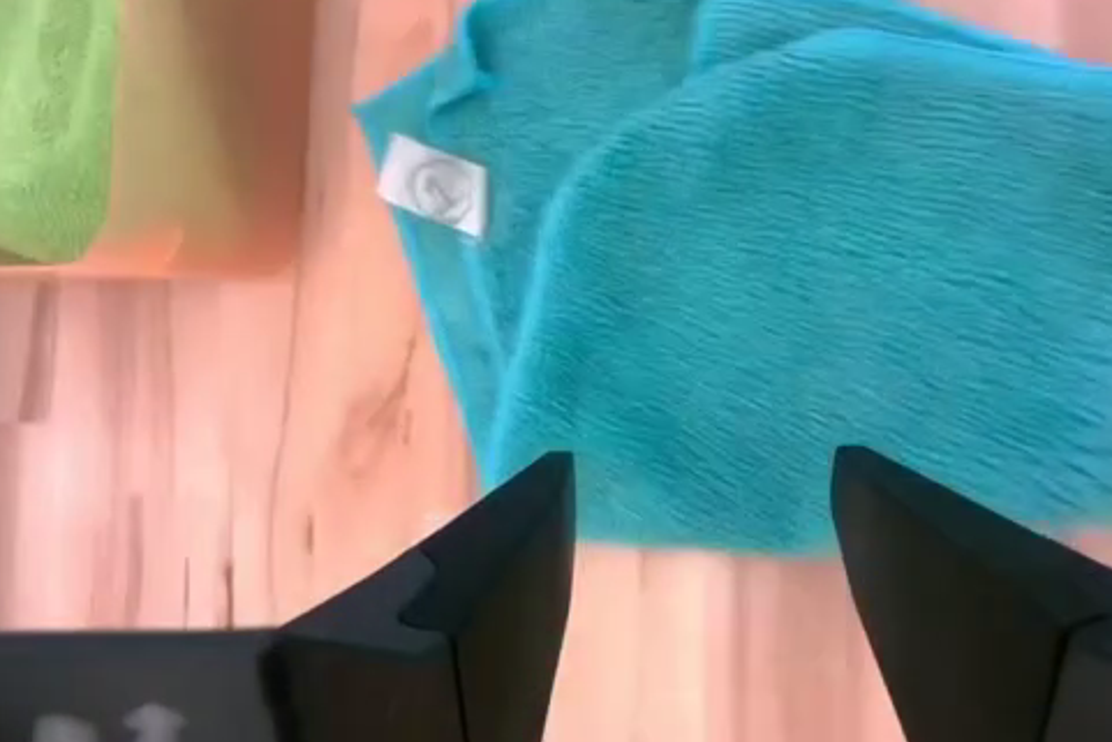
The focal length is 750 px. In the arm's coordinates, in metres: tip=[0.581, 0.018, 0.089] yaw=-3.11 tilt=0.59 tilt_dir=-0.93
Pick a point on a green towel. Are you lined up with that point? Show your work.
Green towel: at (15, 98)
Where the gripper would land: (786, 468)
Offset right in the image ≈ -0.217 m
Offset up in the image ≈ 0.110 m
Image right, in the arm's axes = (cos(yaw), sin(yaw)) = (cos(-3.11), sin(-3.11)) = (-1.000, -0.032)
Image up, in the arm's axes = (-sin(yaw), cos(yaw)) = (0.032, -1.000)
Move = offset right × image right + offset up × image up = -0.217 × (-1.000, -0.032) + 0.110 × (0.032, -1.000) = (0.221, -0.103) m
Goal = tip + move = (0.581, 0.018) + (0.221, -0.103) = (0.802, -0.085) m
Length of the move = √(0.221² + (-0.103)²) = 0.244 m
Lined up (within 0.02 m)? 0.244 ≥ 0.02, so no
